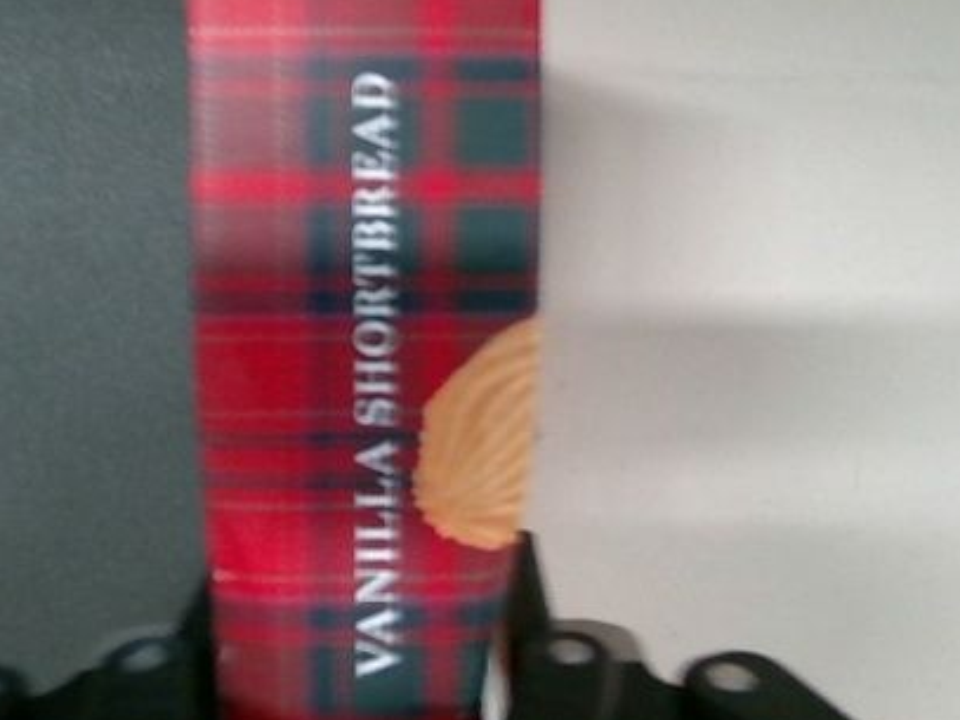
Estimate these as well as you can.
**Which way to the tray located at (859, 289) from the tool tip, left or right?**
Right.

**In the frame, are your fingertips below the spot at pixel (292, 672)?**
No.

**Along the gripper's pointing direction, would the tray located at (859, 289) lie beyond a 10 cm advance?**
No.

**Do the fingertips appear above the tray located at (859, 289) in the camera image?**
No.

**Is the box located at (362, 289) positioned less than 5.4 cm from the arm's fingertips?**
No.

